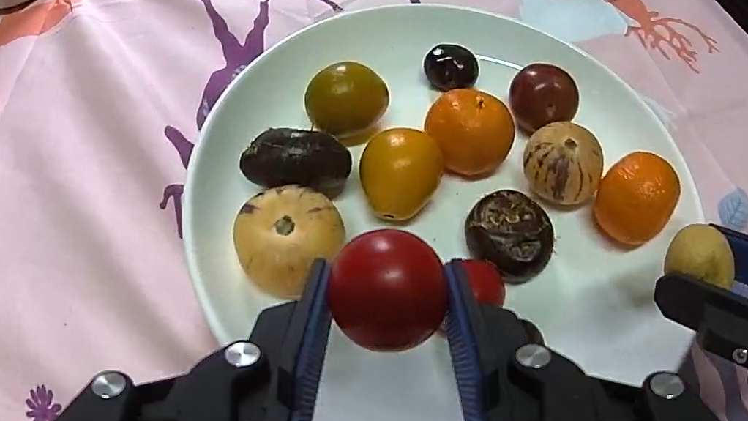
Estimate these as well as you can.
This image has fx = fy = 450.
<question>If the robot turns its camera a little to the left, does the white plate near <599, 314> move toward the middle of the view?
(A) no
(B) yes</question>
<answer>(A)</answer>
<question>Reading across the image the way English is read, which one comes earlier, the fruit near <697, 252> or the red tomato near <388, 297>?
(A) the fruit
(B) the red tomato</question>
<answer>(B)</answer>
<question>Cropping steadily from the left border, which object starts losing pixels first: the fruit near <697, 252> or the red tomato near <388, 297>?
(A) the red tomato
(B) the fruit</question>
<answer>(A)</answer>
